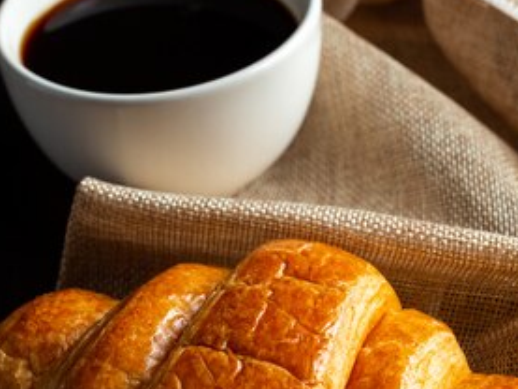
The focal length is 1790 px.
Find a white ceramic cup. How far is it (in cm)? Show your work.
Location: (176, 116)
Edge pixels: (4, 79), (318, 60)
Apparent size = √((318 - 4)² + (79 - 60)²) = 315 px
Real size ≈ 9.0 cm
Depth = focal length · real size / apparent size = 1790 · 9.0 / 315 = 51.1 cm
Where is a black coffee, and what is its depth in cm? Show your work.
Location: (156, 32)
Edge pixels: (21, 49), (294, 17)
Apparent size = √((294 - 21)² + (49 - 17)²) = 275 px
Real size ≈ 8.2 cm
Depth = focal length · real size / apparent size = 1790 · 8.2 / 275 = 53.4 cm
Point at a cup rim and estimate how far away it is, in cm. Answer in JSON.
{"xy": [169, 92], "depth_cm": 48.7}
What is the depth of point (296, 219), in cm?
48.2
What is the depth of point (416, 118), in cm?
54.1
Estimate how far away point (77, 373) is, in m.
0.44
